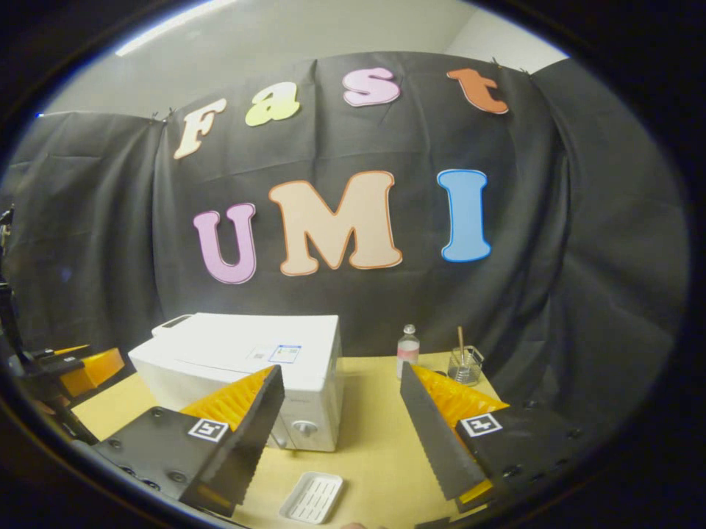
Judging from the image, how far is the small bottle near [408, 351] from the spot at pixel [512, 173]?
About 68.5 centimetres.
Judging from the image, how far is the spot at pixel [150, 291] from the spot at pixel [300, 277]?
About 72.8 centimetres.
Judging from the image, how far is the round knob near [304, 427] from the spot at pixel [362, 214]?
About 58.6 centimetres.
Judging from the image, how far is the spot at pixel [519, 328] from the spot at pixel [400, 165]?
About 73.1 centimetres.
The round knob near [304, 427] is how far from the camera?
That's 28.1 centimetres.
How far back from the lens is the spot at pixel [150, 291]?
About 73.7 centimetres from the camera.
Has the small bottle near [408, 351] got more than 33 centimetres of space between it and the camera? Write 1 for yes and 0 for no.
1
